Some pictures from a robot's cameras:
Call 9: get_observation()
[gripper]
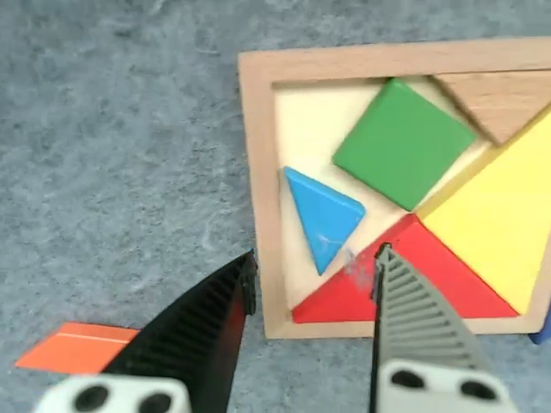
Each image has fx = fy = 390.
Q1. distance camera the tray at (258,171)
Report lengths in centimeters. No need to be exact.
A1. 14

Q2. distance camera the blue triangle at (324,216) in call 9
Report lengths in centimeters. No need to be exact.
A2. 15

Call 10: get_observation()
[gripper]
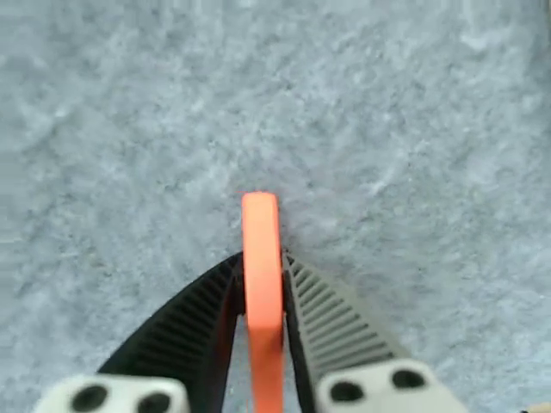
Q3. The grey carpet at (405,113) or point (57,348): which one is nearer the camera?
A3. grey carpet at (405,113)

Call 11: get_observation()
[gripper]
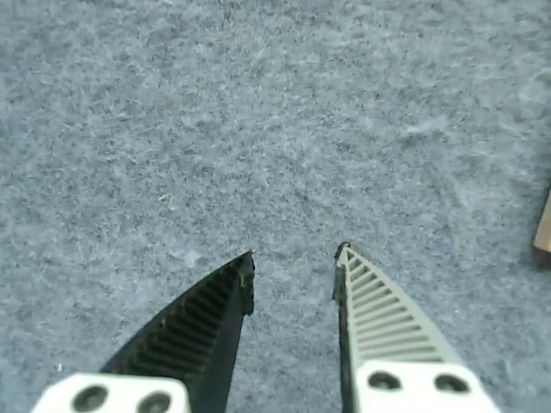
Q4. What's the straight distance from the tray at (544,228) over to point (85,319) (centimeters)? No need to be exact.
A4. 18

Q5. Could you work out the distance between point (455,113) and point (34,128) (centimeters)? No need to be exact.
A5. 16

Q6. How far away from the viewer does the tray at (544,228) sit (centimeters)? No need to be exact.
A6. 14

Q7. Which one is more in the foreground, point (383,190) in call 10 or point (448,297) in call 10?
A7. point (383,190) in call 10

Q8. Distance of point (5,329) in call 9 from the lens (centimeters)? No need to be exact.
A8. 18

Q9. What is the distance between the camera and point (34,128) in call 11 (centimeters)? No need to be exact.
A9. 16

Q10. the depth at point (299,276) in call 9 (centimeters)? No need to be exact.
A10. 16

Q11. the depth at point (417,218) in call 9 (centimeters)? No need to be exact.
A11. 15

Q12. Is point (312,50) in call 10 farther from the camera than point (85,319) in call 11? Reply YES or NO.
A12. NO.

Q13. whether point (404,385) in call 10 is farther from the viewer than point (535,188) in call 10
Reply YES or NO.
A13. NO.

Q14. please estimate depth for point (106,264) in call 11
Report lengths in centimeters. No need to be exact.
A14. 16

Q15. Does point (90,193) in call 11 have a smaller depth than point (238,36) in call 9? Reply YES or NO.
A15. NO.

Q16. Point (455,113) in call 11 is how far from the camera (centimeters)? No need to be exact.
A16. 14

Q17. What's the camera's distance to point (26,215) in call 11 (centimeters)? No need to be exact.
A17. 16

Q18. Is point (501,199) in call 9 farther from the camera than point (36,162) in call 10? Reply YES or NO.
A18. YES.

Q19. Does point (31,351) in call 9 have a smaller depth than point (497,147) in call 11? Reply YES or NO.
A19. NO.

